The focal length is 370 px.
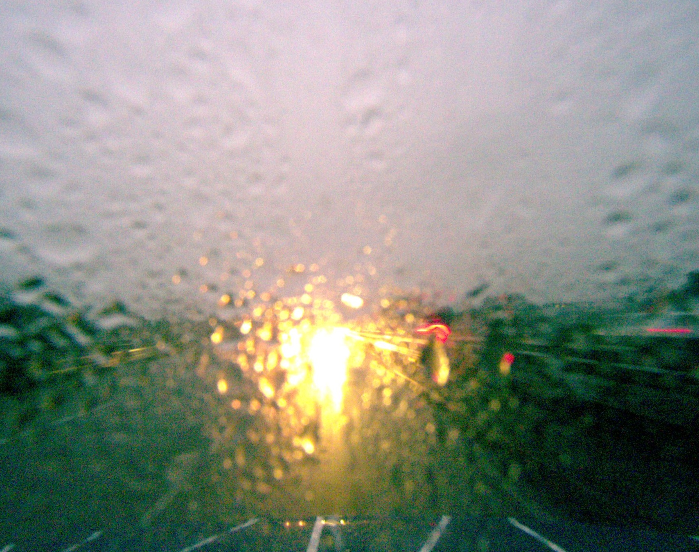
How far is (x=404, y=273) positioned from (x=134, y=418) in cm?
662

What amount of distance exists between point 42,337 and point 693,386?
25370mm

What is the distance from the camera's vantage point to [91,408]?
25.4 feet

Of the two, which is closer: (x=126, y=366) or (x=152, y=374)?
(x=152, y=374)

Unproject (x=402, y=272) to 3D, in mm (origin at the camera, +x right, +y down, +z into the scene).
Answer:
(409, -8, 3060)

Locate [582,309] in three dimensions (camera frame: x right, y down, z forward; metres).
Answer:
(46.11, 7.17, 78.12)

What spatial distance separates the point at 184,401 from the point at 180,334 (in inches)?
1858

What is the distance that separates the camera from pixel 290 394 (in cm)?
889

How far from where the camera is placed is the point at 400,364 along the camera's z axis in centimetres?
1342

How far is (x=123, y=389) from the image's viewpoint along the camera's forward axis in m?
10.2

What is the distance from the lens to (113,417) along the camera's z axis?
669 cm

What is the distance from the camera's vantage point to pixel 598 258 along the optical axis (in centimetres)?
229

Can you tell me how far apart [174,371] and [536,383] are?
521 inches

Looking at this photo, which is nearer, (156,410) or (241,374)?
(156,410)

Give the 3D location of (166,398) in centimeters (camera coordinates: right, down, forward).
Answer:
(-458, 305, 860)

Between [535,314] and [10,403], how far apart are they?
279 feet

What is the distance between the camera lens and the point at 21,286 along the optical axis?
17.6 m

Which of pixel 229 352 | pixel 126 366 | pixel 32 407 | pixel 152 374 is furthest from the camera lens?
pixel 229 352

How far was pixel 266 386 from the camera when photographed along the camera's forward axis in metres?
10.1

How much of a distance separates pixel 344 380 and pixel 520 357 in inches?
184

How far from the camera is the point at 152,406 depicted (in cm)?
781

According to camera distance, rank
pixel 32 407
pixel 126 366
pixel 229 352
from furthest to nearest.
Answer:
pixel 229 352 → pixel 126 366 → pixel 32 407
